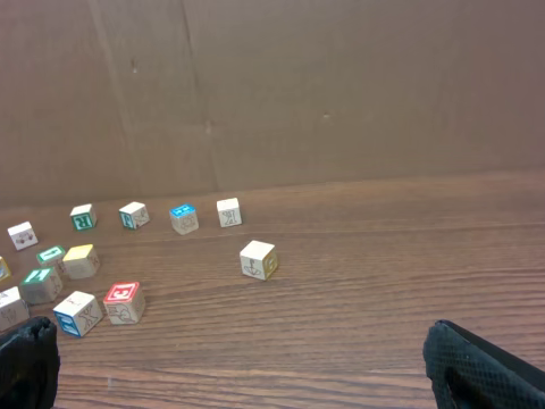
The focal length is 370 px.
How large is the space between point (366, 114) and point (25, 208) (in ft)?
2.15

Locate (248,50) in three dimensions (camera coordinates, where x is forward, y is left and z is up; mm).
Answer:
(542, 37, 228)

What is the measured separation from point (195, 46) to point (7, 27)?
0.31 metres

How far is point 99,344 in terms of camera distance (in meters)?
0.34

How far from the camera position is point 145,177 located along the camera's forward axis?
65.3 centimetres

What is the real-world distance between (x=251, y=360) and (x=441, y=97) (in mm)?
461

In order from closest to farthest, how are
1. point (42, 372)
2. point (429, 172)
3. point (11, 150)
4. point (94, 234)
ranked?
point (42, 372)
point (94, 234)
point (429, 172)
point (11, 150)

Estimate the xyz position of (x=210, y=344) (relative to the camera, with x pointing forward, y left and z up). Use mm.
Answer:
(331, 56, -127)

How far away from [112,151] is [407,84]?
493 millimetres

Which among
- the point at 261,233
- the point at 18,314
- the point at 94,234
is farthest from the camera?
the point at 94,234

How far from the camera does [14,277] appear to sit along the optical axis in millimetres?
469

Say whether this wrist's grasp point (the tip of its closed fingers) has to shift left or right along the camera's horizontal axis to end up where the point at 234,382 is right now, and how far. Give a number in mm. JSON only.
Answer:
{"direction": "left", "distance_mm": 25}

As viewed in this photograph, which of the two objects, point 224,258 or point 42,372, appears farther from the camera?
point 224,258

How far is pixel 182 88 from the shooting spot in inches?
22.57

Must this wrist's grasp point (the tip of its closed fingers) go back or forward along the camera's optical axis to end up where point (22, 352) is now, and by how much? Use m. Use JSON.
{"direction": "back", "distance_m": 0.018}

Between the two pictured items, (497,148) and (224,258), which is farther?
(497,148)

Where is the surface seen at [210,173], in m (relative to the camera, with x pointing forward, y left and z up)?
(0.637, 0.108, 0.054)

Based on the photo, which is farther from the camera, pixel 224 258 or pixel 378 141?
pixel 378 141

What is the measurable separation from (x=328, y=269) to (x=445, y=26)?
371 mm

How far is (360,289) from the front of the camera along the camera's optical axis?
1.234 ft

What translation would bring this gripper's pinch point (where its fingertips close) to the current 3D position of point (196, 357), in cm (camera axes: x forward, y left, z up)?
(22.5, 6.0, -10.0)

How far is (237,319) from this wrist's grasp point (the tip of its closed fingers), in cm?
27.4

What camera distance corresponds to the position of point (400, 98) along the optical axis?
55.7cm

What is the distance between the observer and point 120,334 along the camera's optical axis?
35.4cm

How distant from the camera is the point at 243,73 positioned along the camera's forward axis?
0.56 m

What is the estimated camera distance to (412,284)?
0.37 meters

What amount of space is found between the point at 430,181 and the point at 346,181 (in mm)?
126
